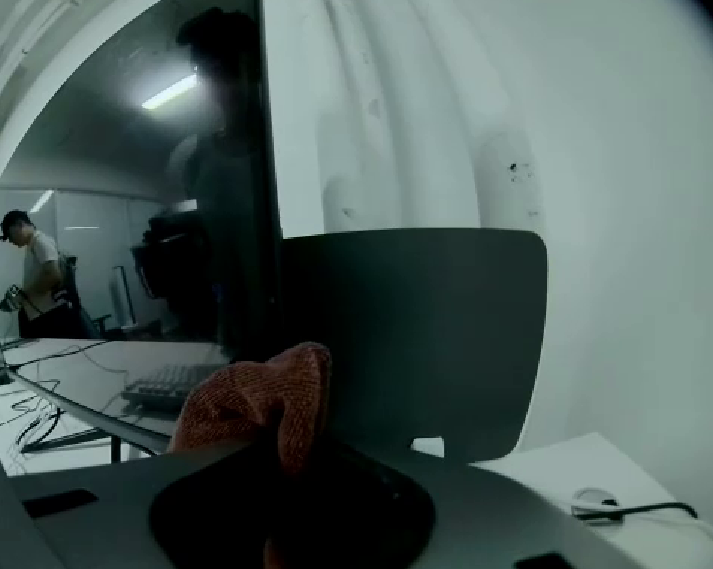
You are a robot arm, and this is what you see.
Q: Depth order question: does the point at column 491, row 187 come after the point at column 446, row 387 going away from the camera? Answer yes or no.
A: yes
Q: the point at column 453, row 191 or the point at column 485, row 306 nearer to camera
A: the point at column 485, row 306
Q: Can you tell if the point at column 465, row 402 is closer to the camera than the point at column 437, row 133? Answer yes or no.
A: yes
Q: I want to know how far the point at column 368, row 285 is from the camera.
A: 19.1 centimeters
